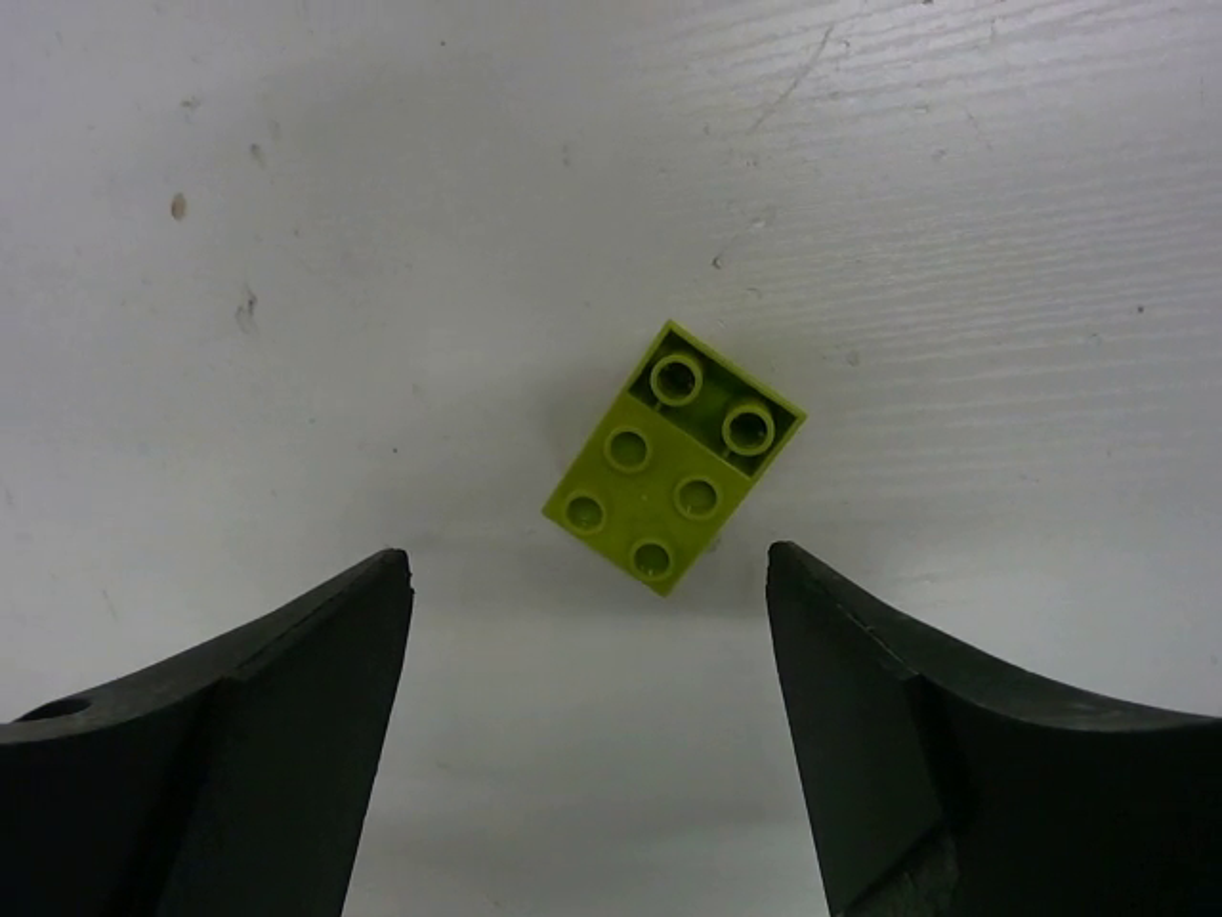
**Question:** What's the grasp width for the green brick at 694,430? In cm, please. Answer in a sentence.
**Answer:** The green brick at 694,430 is roughly 3.0 cm across.

